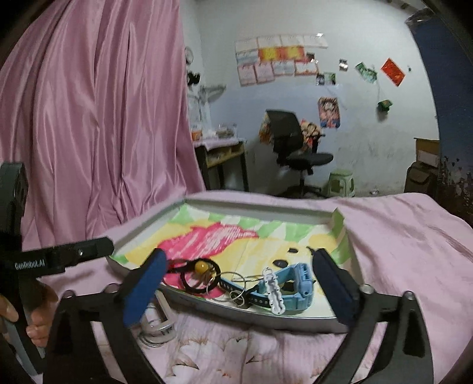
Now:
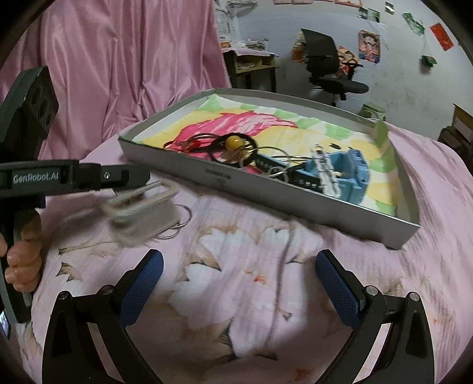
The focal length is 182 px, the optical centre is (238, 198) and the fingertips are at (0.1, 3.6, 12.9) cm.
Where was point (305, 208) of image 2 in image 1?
[259, 322]
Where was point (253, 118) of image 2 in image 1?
[219, 232]
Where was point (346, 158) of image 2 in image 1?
[294, 273]
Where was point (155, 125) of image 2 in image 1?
[135, 239]
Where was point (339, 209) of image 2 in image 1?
[286, 321]
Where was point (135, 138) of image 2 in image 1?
[118, 252]
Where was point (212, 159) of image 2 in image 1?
[184, 282]
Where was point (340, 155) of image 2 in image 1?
[290, 270]
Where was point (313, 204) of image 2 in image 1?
[264, 320]
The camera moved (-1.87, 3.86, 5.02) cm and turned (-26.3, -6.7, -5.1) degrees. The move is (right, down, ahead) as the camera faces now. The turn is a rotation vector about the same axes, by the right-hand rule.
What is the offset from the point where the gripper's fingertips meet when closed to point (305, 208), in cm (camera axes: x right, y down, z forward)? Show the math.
Same point in image 1: (259, 322)
Lens distortion: too large to triangulate
Depth ~ 13.1 cm
Right of the camera ~ 5.1 cm
Down from the camera ~ 0.8 cm
Offset = (right, down, depth) - fingertips = (5.1, 0.8, 13.1) - (0.1, 3.6, 12.9) = (5.0, -2.8, 0.2) cm
Would closing now pinch that exact spot? no
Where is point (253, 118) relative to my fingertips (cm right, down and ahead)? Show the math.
Same point in image 1: (219, 232)
Lens distortion: too large to triangulate
Depth ~ 28.3 cm
Right of the camera ~ 2.6 cm
Down from the camera ~ -13.5 cm
Offset = (right, down, depth) - fingertips = (2.6, -13.5, 28.3) - (0.1, 3.6, 12.9) = (2.5, -17.1, 15.4) cm
Would closing now pinch that exact spot? no
